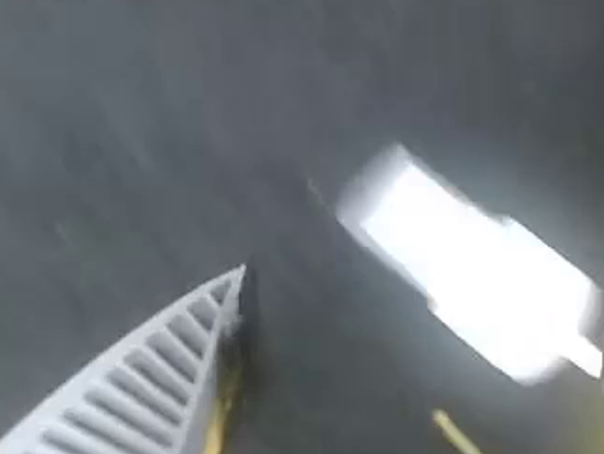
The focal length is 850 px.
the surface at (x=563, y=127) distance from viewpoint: 6.0 inches.
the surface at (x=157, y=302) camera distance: 6.7 inches.
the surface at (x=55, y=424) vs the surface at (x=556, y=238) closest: The surface at (x=55, y=424).
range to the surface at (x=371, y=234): 6.4 inches.
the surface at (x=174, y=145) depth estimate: 6.2 inches.
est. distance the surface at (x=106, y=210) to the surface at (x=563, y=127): 3.4 inches.
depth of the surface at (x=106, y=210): 6.4 inches.
